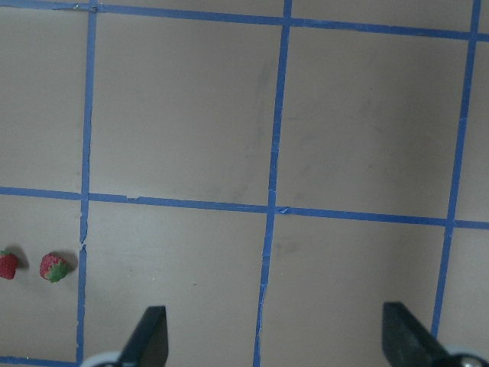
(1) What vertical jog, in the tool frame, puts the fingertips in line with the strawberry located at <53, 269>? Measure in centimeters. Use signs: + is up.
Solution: -7.9
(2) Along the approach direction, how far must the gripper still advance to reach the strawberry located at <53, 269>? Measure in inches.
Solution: 10.9
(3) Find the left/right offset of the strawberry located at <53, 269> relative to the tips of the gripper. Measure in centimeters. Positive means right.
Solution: -25.7
